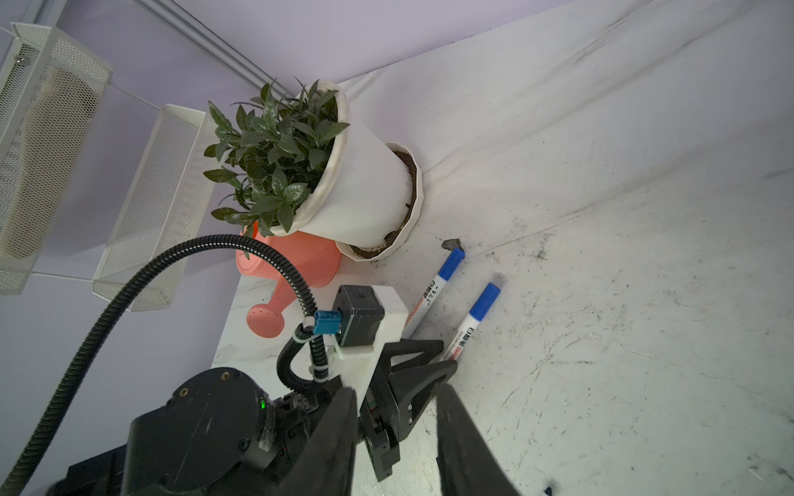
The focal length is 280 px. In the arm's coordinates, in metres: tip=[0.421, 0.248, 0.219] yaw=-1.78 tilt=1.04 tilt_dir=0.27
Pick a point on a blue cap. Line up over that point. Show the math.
Blue cap: pixel (492, 292)
Spot straight below the gripper: (536, 385)
Error right in the picture ≈ -0.021 m
Error up in the picture ≈ 0.074 m
Picture right, in the arm's axes = (cos(yaw), sin(yaw)) = (cos(-1.78), sin(-1.78)) = (-0.208, -0.978)
Picture up, in the arm's axes = (-sin(yaw), cos(yaw)) = (0.978, -0.208)
Move = error right × picture right + error up × picture up = -0.021 × (-0.208, -0.978) + 0.074 × (0.978, -0.208) = (0.077, 0.005) m
Target = tip + move = (0.421, 0.248) + (0.077, 0.005) = (0.498, 0.253) m
Length of the move = √(0.077² + 0.005²) = 0.077 m
Lined up already (within 0.02 m)? 0.077 ≥ 0.02, so no
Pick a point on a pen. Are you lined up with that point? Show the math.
Pen: pixel (453, 261)
Spot straight below the gripper: (536, 385)
Error right in the picture ≈ -0.056 m
Error up in the picture ≈ 0.111 m
Picture right, in the arm's axes = (cos(yaw), sin(yaw)) = (cos(-1.78), sin(-1.78)) = (-0.208, -0.978)
Picture up, in the arm's axes = (-sin(yaw), cos(yaw)) = (0.978, -0.208)
Move = error right × picture right + error up × picture up = -0.056 × (-0.208, -0.978) + 0.111 × (0.978, -0.208) = (0.120, 0.032) m
Target = tip + move = (0.421, 0.248) + (0.120, 0.032) = (0.541, 0.280) m
Length of the move = √(0.120² + 0.032²) = 0.124 m
Lined up (within 0.02 m)? 0.124 ≥ 0.02, so no
